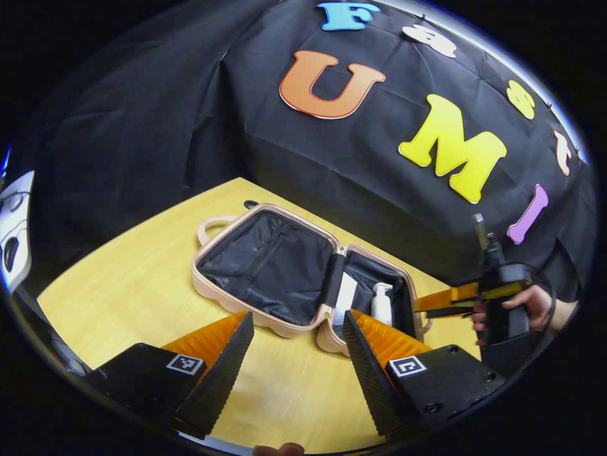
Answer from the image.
[request] Can you tell how far the wooden table near [141, 278] is from the camera?
A: 9.4 inches
B: 5.0 inches
C: 17.4 inches
D: 2.7 inches
[reply] A
[request] Where along the depth axis is pixel [407, 130], counting from the camera?
A: 4.2 inches
B: 2.0 inches
C: 18.6 inches
D: 8.8 inches
[reply] C
[request] What is the range offset of pixel [340, 142] behind the small beige suitcase near [231, 301]?
A: 11.9 inches
B: 3.8 inches
C: 6.7 inches
D: 2.1 inches
[reply] A
